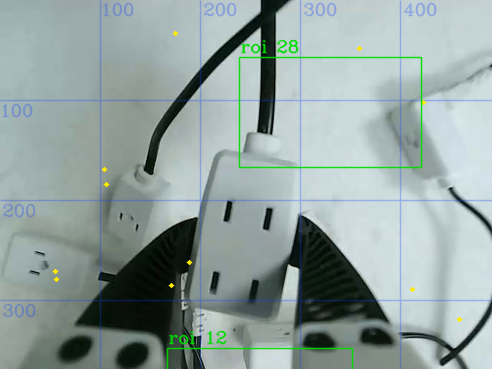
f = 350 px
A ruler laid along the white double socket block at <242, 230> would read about 6 centimetres.
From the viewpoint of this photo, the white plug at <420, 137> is 21 centimetres away.
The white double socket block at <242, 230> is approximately 3 centimetres in width.
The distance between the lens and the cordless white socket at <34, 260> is 21 centimetres.
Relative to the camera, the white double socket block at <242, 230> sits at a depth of 11 centimetres.
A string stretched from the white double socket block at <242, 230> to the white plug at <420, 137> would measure 15 centimetres.
